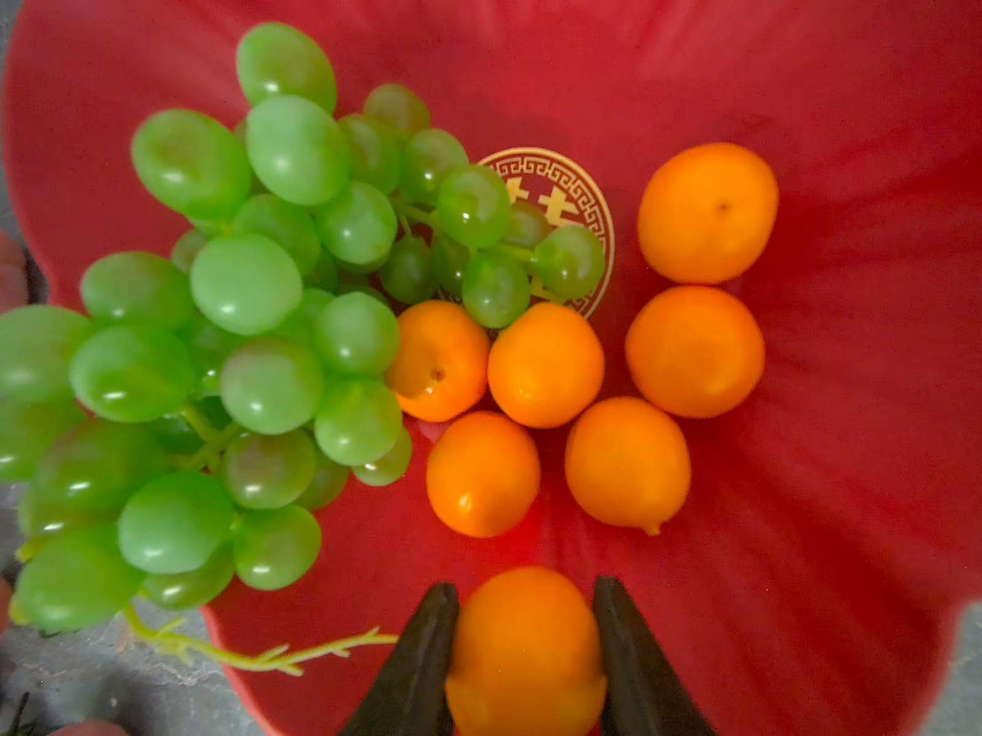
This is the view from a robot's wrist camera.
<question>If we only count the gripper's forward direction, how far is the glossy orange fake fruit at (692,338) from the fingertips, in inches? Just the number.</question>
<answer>1.1</answer>
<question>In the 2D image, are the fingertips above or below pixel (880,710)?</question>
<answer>above</answer>
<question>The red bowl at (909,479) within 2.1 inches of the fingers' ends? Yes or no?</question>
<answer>no</answer>
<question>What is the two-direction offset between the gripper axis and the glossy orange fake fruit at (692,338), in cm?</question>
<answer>right by 4.2; up by 4.9</answer>
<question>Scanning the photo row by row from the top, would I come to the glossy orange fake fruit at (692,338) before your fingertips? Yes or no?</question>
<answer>yes</answer>
